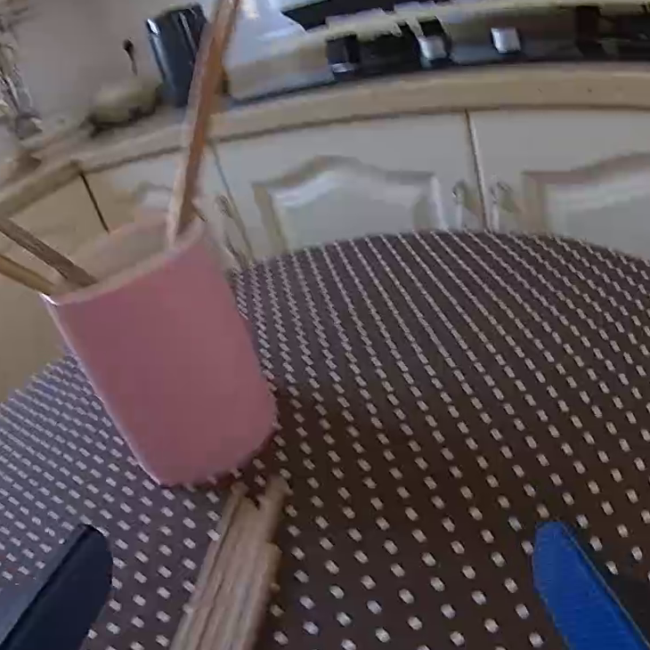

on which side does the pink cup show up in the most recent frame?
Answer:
Left.
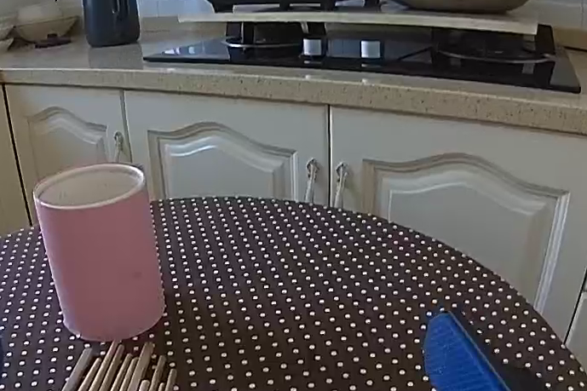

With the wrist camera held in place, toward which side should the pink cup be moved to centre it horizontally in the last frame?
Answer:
Right.
